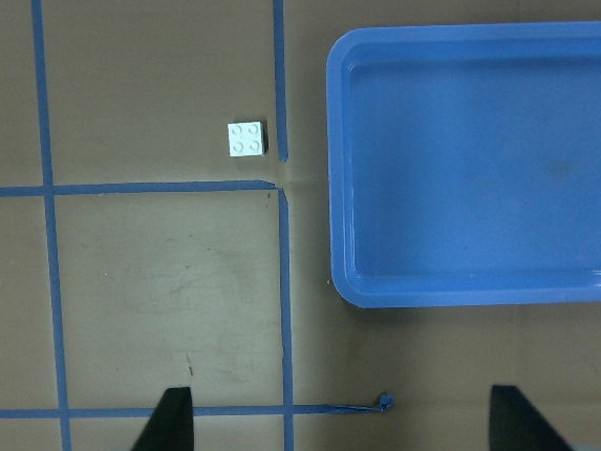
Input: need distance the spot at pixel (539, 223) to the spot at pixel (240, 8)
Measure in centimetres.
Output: 35.3 cm
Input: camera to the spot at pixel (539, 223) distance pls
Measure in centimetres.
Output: 47.4 cm
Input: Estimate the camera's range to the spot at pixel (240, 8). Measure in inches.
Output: 17.9 in
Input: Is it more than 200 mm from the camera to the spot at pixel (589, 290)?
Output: yes
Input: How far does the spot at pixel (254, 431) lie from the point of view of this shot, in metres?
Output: 0.506 m
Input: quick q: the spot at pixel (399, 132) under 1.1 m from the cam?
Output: yes
